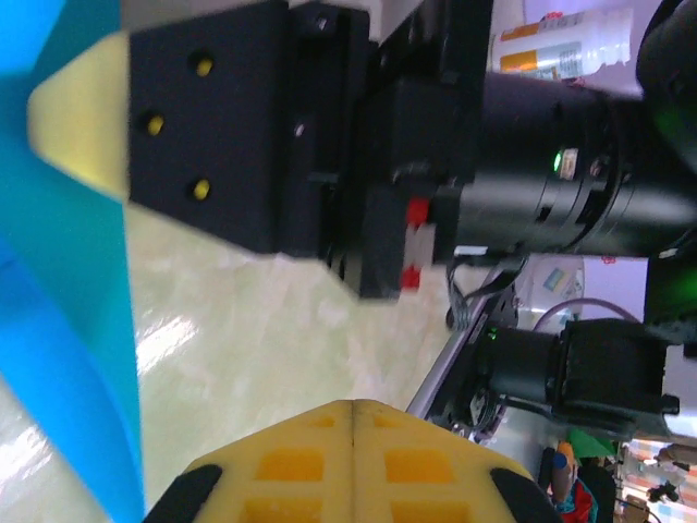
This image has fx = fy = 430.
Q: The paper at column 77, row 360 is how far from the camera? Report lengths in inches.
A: Approximately 4.9 inches.
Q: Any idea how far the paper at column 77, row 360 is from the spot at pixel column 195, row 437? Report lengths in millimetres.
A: Approximately 56 millimetres.
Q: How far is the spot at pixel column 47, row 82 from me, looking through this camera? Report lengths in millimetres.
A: Approximately 100 millimetres.
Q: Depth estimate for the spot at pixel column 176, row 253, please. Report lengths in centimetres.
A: Approximately 15.0 centimetres.
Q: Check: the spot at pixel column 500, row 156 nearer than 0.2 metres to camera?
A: Yes.
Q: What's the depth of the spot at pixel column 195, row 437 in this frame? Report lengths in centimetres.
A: Approximately 16.1 centimetres.
